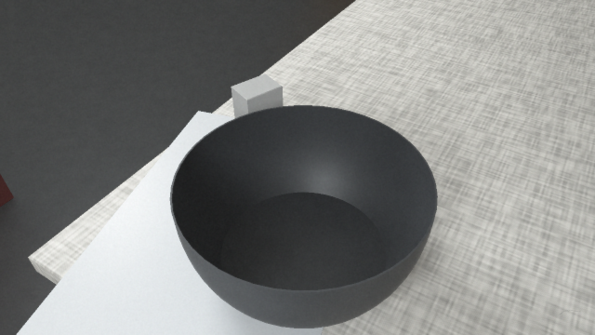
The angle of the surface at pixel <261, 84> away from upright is 90°.
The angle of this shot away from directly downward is 48°.
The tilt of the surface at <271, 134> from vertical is 8°.
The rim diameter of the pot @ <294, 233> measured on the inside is 23.7 centimeters.
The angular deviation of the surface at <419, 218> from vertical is 13°.
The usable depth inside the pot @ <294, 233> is 10.3 centimeters.
